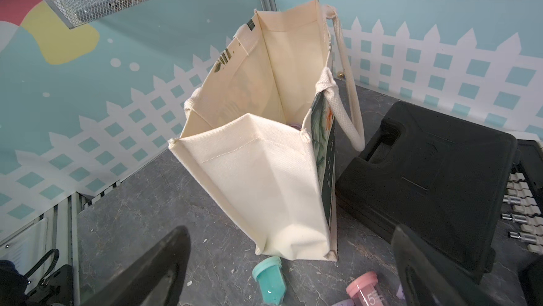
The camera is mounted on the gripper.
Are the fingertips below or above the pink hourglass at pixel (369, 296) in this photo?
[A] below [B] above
B
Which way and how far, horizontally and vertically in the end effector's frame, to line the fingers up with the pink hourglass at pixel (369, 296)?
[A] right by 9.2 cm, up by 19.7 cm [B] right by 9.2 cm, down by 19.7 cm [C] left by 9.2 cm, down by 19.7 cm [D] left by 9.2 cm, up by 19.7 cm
B
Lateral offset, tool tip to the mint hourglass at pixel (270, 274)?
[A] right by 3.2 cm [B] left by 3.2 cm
B
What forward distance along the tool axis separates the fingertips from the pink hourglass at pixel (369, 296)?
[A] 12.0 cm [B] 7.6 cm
B
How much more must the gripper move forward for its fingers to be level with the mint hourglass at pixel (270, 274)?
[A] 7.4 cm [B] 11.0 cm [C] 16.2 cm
B
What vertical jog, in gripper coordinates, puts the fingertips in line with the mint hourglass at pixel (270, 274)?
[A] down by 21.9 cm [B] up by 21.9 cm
A
